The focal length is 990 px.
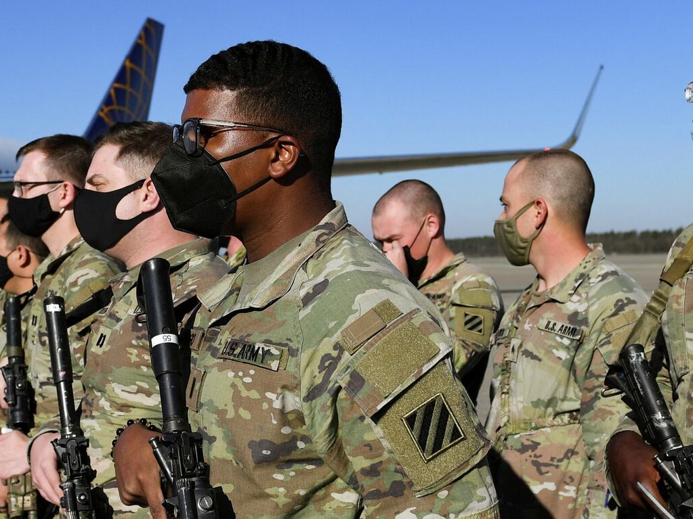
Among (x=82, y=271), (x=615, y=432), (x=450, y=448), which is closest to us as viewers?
(x=450, y=448)

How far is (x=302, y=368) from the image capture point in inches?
62.0

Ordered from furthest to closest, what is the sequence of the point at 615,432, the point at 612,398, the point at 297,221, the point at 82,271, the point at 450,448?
the point at 82,271, the point at 612,398, the point at 615,432, the point at 297,221, the point at 450,448

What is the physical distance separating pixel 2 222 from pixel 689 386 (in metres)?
4.06

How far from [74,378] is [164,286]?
1645 mm

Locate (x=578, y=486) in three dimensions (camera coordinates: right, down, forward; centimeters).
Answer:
(70, 68, 293)

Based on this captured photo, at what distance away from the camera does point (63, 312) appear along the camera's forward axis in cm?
274

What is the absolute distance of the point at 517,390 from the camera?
3.06 metres

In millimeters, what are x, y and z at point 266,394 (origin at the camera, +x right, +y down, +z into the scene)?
(-127, 216, 1601)

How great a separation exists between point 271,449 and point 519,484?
1552 millimetres

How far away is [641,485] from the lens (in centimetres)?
205

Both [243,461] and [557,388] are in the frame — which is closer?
[243,461]

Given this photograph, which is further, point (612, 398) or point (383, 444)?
point (612, 398)

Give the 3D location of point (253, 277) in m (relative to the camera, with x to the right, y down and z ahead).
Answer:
(-0.17, 0.03, 1.85)

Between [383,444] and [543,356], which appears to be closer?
[383,444]

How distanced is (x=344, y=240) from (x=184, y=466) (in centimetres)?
47

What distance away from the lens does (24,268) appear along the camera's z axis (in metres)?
4.96

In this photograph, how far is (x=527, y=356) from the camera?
3083 mm

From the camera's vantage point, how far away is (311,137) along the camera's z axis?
1.86 m

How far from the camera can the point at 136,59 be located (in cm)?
2996

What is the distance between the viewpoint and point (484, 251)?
66264mm

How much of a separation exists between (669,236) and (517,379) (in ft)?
201

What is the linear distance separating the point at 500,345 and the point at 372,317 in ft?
6.37
